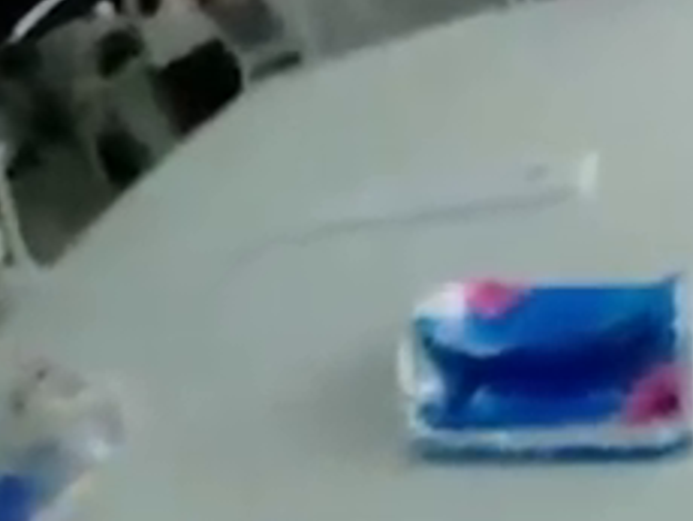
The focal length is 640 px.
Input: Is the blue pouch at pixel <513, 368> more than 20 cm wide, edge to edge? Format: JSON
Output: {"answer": false}
